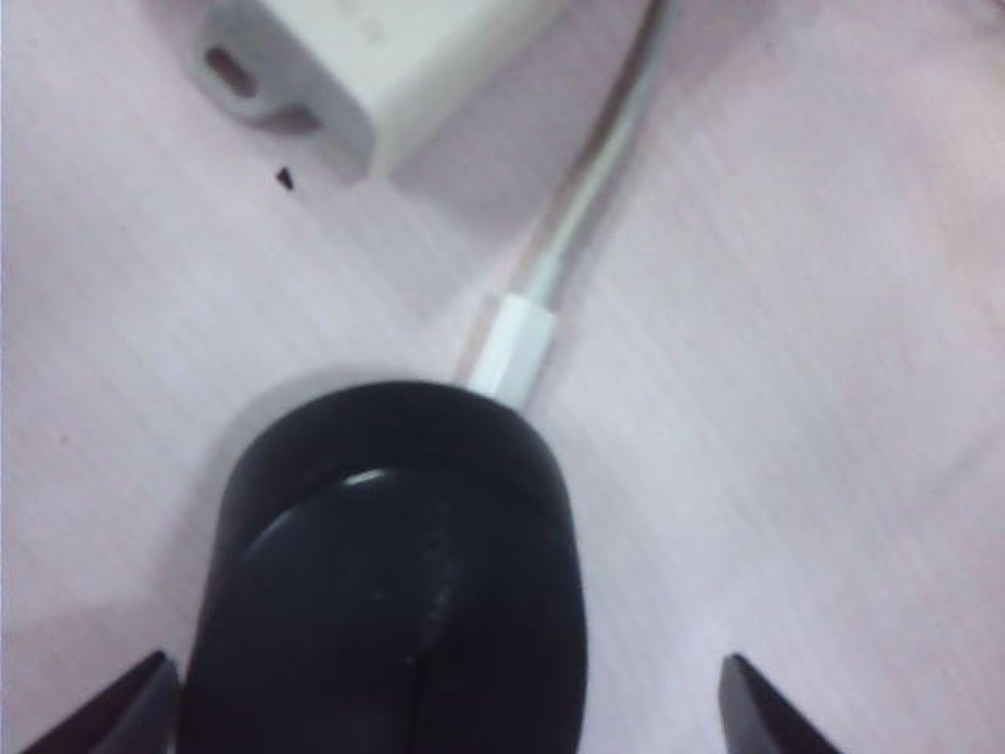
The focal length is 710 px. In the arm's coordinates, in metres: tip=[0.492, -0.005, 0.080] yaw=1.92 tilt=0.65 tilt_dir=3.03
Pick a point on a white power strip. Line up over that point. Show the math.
White power strip: at (382, 69)
Where the gripper would land: (439, 655)
Error right in the picture ≈ -0.010 m
Error up in the picture ≈ 0.080 m
Picture right, in the arm's axes = (cos(yaw), sin(yaw)) = (cos(1.92), sin(1.92)) = (-0.342, 0.940)
Picture up, in the arm's axes = (-sin(yaw), cos(yaw)) = (-0.940, -0.342)
Move = error right × picture right + error up × picture up = -0.010 × (-0.342, 0.940) + 0.080 × (-0.940, -0.342) = (-0.072, -0.037) m
New position = tip + move = (0.492, -0.005) + (-0.072, -0.037) = (0.420, -0.042) m
Distance to move = √((-0.072)² + (-0.037)²) = 0.081 m
Lined up already (within 0.02 m)? 0.081 ≥ 0.02, so no
